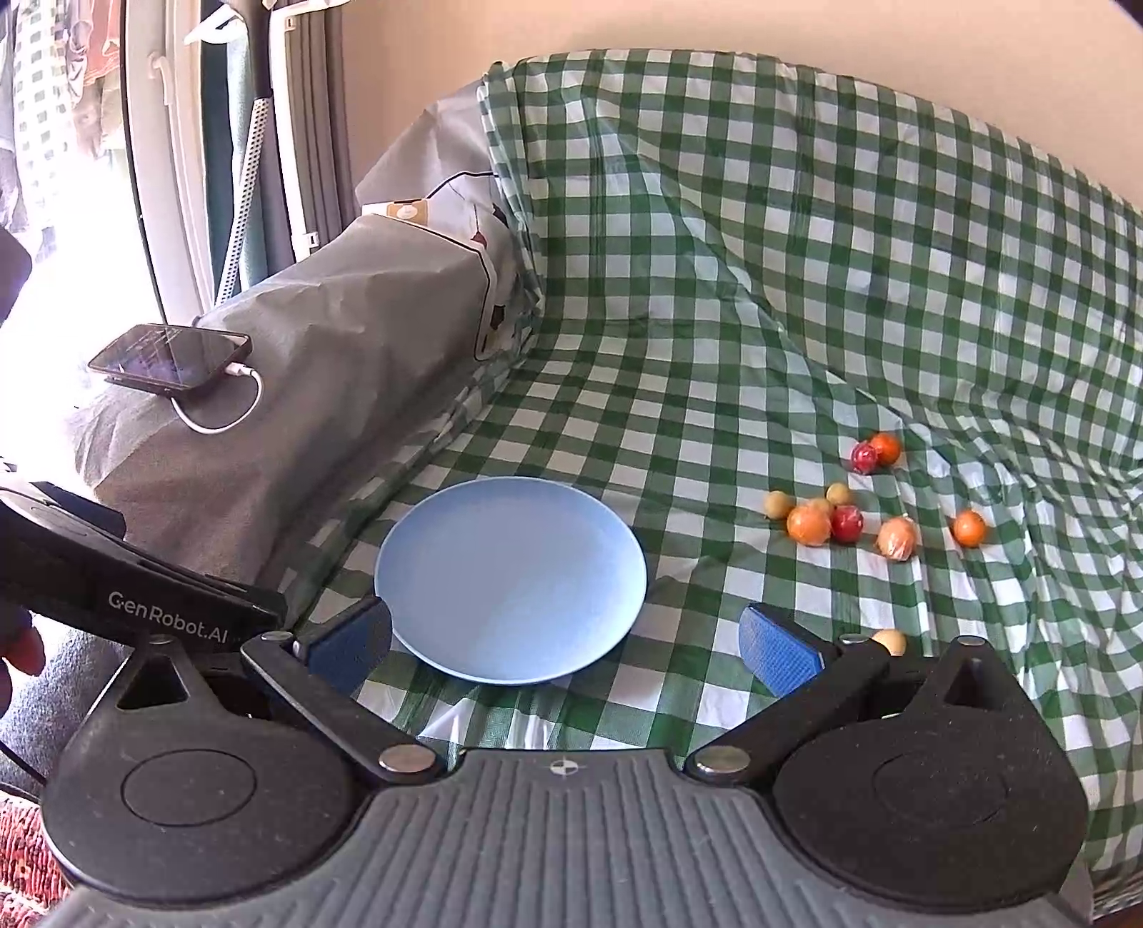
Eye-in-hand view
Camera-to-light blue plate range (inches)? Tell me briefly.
Around 15.6 inches.
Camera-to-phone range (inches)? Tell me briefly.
Around 12.6 inches.
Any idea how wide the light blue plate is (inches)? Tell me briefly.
Somewhere near 7.8 inches.
